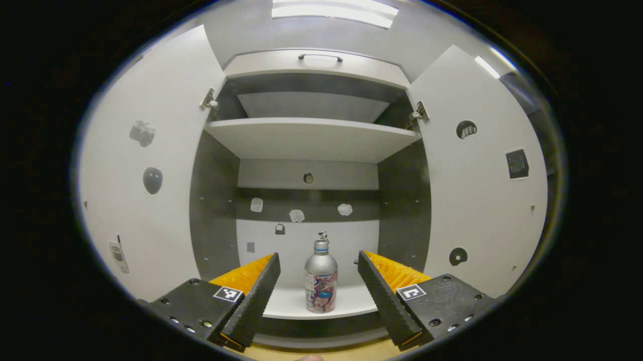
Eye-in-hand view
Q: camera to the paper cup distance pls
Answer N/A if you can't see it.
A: N/A
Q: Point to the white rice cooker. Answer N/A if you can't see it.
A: N/A
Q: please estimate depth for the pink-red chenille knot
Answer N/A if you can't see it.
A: N/A
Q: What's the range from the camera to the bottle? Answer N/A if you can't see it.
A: around 21.8 centimeters
